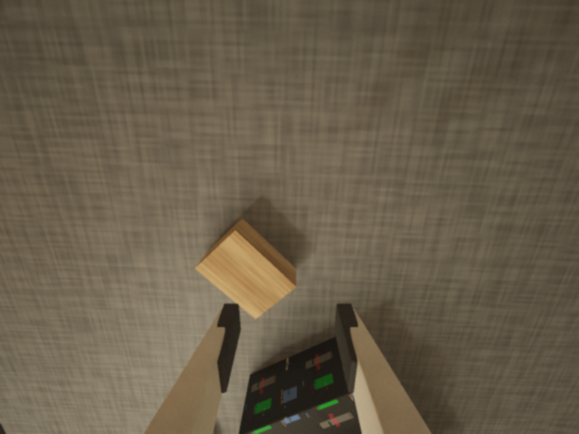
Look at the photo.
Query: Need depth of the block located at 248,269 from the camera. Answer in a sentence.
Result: The camera's distance to the block located at 248,269 comes out to 0.198 metres.
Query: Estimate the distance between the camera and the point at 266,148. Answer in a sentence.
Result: The point at 266,148 lies at roughly 0.194 metres from the camera.
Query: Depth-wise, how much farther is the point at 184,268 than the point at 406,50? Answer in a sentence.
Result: The depth of the point at 184,268 minus the depth of the point at 406,50 comes out to 0.061 metres.
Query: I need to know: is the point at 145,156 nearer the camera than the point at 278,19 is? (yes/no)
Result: No.
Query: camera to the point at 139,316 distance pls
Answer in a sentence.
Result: The camera's distance to the point at 139,316 comes out to 0.251 metres.
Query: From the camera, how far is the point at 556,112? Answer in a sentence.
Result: The point at 556,112 sits 0.181 metres from the camera.
